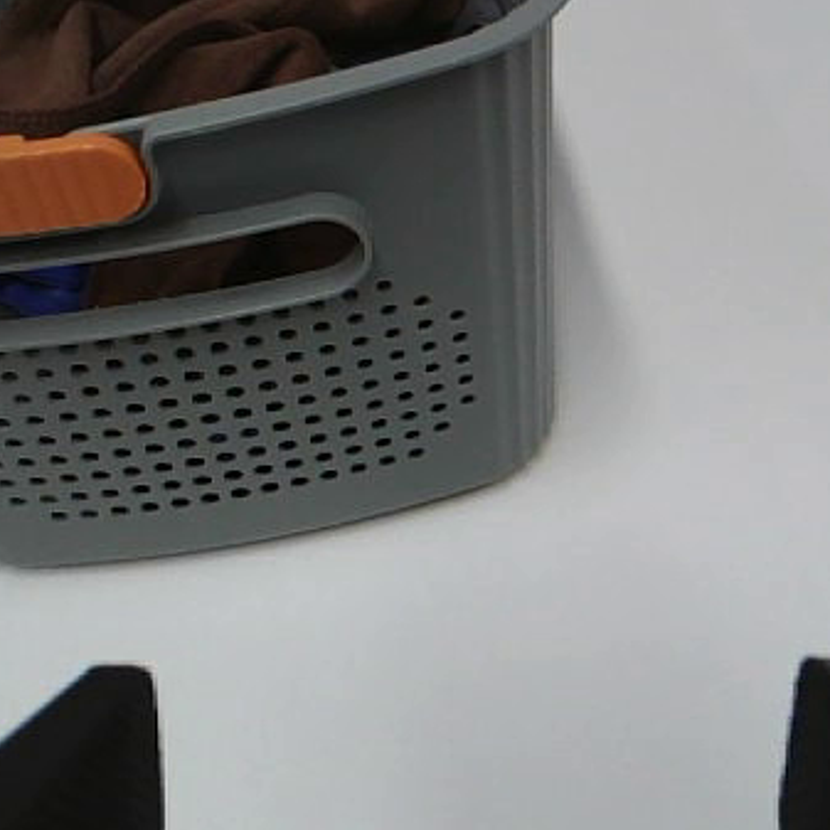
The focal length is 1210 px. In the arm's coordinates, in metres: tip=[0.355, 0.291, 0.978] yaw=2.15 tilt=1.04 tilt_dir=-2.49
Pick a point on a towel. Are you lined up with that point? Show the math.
Towel: pixel (215, 16)
Spot straight below the gripper: below the image
Gap right in the image ≈ -0.098 m
Gap up in the image ≈ 0.323 m
Image right, in the arm's axes = (cos(yaw), sin(yaw)) = (cos(2.15), sin(2.15)) = (-0.547, 0.837)
Image up, in the arm's axes = (-sin(yaw), cos(yaw)) = (-0.837, -0.547)
Move = gap right × image right + gap up × image up = -0.098 × (-0.547, 0.837) + 0.323 × (-0.837, -0.547) = (-0.217, -0.259) m
New position = tip + move = (0.355, 0.291) + (-0.217, -0.259) = (0.138, 0.032) m
Length of the move = √((-0.217)² + (-0.259)²) = 0.338 m
Lined up (within 0.02 m)? 0.338 ≥ 0.02, so no
